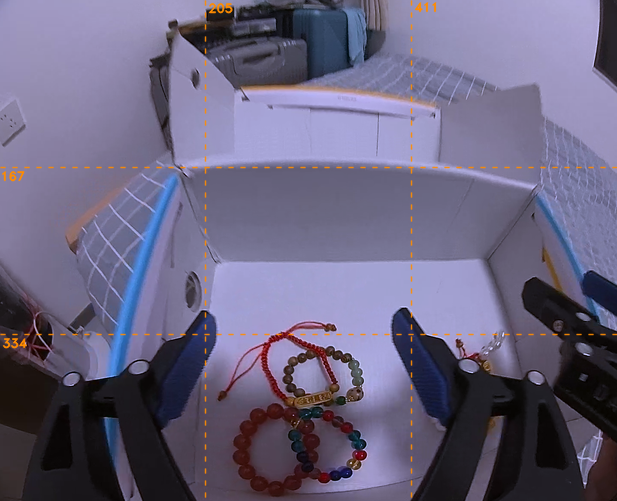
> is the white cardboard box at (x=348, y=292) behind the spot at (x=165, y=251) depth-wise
Yes.
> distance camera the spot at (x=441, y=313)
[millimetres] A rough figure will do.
Roughly 239mm from the viewpoint.
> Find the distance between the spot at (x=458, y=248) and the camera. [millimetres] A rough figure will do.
The camera is 261mm from the spot at (x=458, y=248).
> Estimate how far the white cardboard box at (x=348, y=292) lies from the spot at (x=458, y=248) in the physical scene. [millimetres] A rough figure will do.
It comes to 135mm.
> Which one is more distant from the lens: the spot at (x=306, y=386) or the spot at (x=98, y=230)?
Looks like the spot at (x=98, y=230).
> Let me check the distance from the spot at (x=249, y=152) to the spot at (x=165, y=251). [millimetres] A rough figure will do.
That's roughly 274mm.
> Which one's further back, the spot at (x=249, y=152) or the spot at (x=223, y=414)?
The spot at (x=249, y=152) sits farther back.
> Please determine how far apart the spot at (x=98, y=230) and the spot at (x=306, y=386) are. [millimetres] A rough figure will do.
Roughly 348mm in a straight line.
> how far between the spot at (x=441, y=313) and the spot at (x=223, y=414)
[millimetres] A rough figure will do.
Just about 225mm.
